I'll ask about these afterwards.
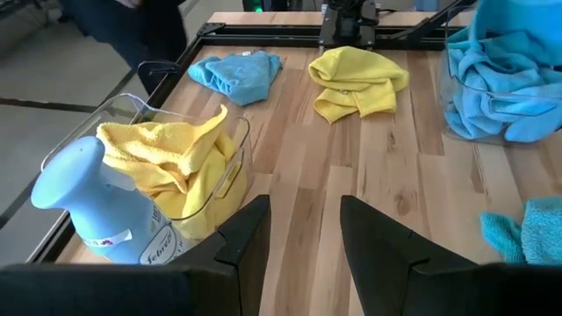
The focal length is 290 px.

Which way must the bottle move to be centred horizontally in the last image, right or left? Right
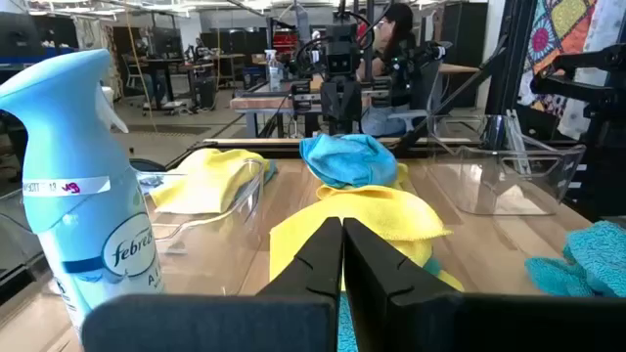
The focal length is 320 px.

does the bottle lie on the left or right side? Left
